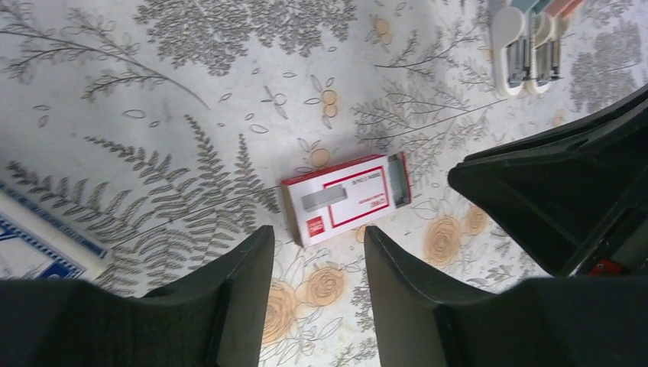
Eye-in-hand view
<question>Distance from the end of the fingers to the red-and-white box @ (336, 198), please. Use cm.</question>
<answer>About 4.4 centimetres.</answer>
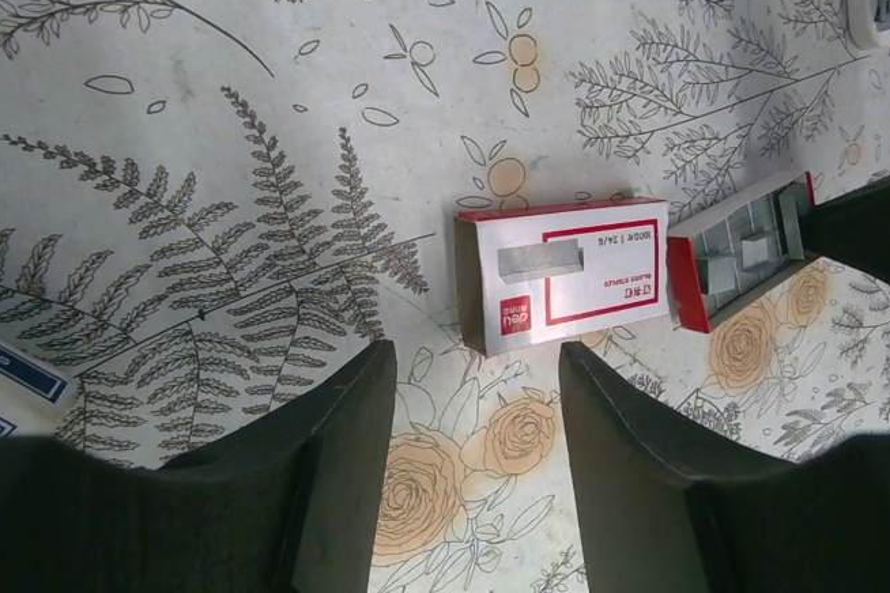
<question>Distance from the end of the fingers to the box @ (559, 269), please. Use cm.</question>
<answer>About 3.5 centimetres.</answer>
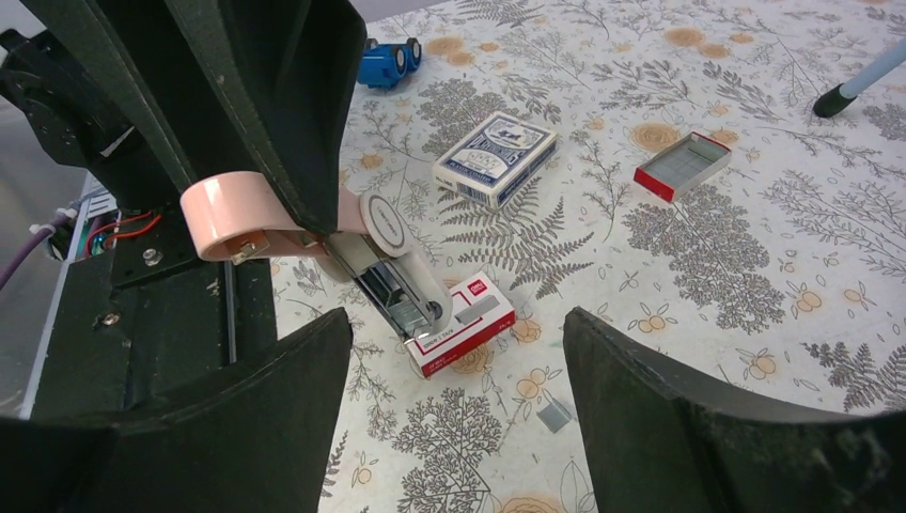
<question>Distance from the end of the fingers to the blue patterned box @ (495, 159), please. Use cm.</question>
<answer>About 24.4 centimetres.</answer>
